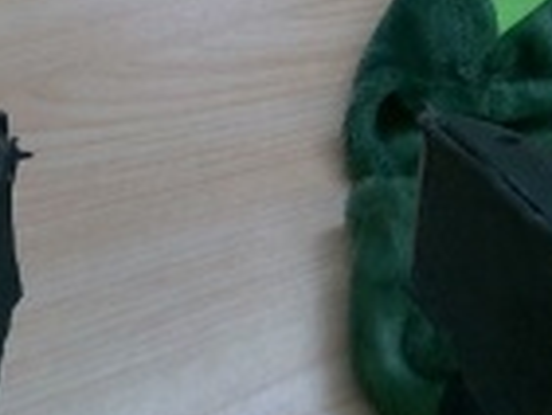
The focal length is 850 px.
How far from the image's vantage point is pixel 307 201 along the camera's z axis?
0.768 feet

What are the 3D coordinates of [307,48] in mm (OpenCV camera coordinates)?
(9, -49, 264)

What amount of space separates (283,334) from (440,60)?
9.5cm

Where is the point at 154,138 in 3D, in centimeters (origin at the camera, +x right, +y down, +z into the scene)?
(-3.4, -1.9, 23.2)

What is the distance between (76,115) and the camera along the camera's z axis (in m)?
0.230

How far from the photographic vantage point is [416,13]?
0.261 metres

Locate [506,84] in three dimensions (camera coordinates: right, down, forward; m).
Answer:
(0.064, -0.035, 0.252)

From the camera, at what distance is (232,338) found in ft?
0.681

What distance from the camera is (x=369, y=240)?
0.694ft

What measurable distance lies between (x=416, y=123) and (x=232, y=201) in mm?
58

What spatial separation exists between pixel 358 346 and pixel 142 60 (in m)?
0.104

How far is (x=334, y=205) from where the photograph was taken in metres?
0.235

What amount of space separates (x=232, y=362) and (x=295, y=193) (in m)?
0.052

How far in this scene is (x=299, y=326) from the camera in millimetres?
214

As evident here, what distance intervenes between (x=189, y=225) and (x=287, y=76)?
6.2 cm

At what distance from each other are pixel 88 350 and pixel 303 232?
2.56 inches

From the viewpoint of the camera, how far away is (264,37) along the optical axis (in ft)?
0.862

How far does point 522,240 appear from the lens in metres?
0.083
